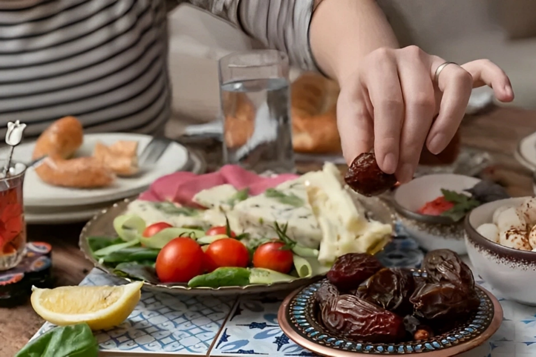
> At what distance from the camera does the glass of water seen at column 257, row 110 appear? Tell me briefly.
Somewhere near 36.5in.
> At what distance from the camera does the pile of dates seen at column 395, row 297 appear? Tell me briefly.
Somewhere near 24.6in.
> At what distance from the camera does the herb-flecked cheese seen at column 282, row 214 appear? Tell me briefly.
Somewhere near 29.3in.
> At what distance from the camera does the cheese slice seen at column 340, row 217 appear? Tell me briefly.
Somewhere near 29.3in.
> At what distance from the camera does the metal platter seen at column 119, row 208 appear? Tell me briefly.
Somewhere near 31.9in.
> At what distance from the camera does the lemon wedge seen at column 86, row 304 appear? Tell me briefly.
Somewhere near 26.2in.
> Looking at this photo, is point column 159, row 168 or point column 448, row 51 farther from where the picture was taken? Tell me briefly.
Point column 448, row 51, by depth.
